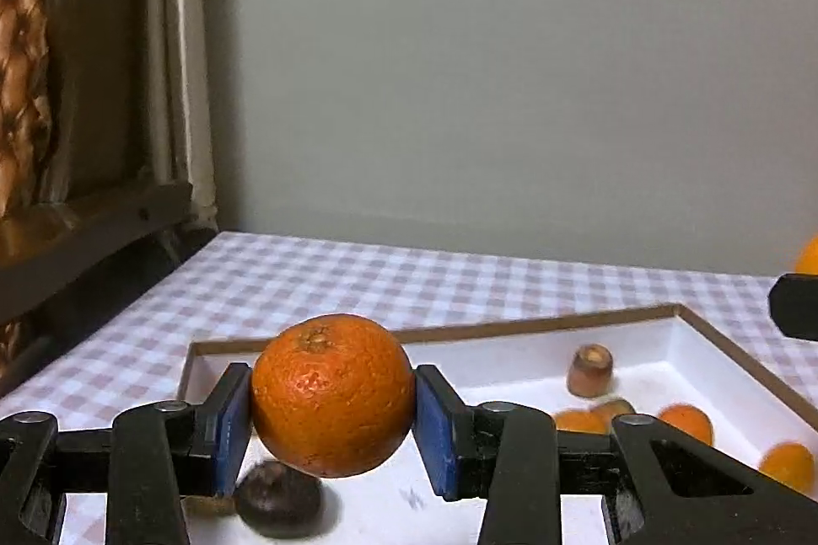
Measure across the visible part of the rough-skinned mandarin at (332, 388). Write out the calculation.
Real span ~ 3.8 cm
Edge pixels: (332, 314), (332, 478)
Span in pixels = 478 - 314 = 164 px
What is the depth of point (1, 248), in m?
0.461
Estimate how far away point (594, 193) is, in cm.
61.1
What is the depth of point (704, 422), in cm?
28.4
